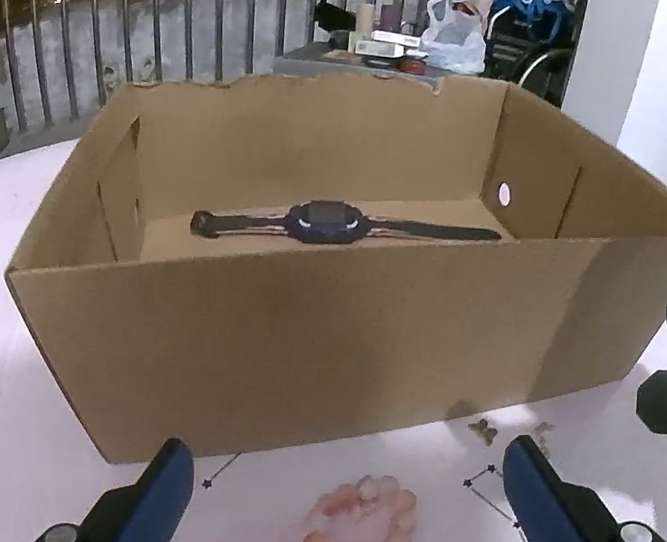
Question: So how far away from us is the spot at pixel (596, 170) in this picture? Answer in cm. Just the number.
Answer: 25.0

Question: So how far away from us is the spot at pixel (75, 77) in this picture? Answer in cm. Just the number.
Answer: 178.2

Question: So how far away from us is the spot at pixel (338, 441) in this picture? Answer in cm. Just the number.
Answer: 19.9

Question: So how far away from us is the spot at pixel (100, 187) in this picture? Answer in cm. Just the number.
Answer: 21.1

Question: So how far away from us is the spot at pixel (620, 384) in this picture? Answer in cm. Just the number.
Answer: 23.6

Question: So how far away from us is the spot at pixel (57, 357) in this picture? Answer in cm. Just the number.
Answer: 13.1

